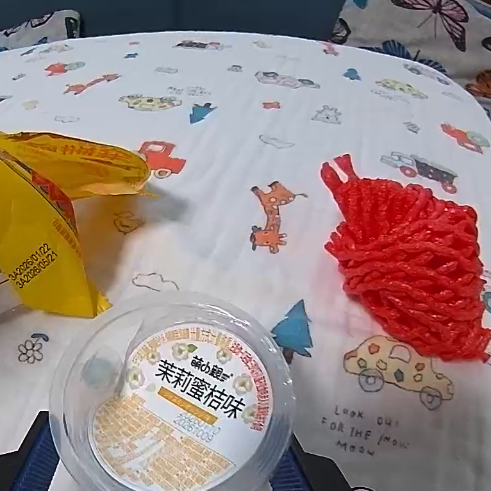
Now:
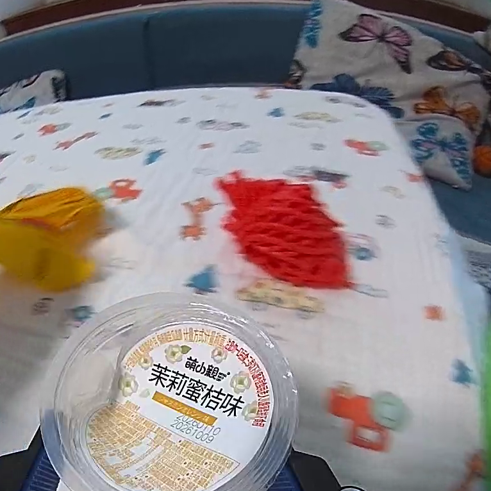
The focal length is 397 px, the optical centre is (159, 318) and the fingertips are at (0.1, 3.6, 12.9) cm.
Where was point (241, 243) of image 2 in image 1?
[360, 281]
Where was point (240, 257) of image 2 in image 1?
[348, 295]
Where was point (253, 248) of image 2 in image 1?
[381, 296]
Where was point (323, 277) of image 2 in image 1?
[462, 349]
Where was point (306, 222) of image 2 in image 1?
[468, 273]
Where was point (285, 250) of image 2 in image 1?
[432, 311]
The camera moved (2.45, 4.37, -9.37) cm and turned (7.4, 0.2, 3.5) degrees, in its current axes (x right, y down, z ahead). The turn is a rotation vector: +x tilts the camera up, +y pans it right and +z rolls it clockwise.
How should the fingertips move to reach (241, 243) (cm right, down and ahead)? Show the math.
Same point in image 1: (360, 281)
Lens distortion: too large to triangulate
Depth ≈ 22.9 cm
Right of the camera ≈ 4.8 cm
Down from the camera ≈ -4.5 cm
From the fingertips = (right, down, depth) - fingertips = (4.8, -4.5, 22.9) - (0.1, 3.6, 12.9) = (4.7, -8.1, 10.0) cm
If I closed now, would that point be between the fingertips? no
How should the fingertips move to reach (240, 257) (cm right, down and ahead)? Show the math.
Same point in image 1: (348, 295)
Lens distortion: noticeable, but triangulation still works here
Without the rotation = (348, 295) rotated by (-7.4, -0.2, -3.5) degrees = (346, 335)
Parallax in x = 346 - 240 = 106 px
Pixels from centre = 346 - 159 = 187 px
Depth = (focal length * move right - pixels from centre * move ahead) / parallax = (397 * 2.45 - 187 * (-9.37)) / 106 = (972.65 - (-1752.19)) / 106 = 2724.84 / 106 = 25.7 cm
Right of the camera ≈ 5.4 cm
Down from the camera ≈ -4.0 cm
From the fingertips = (right, down, depth) - fingertips = (5.4, -4.0, 25.7) - (0.1, 3.6, 12.9) = (5.3, -7.6, 12.8) cm
If I closed now, would that point be between the fingertips? no
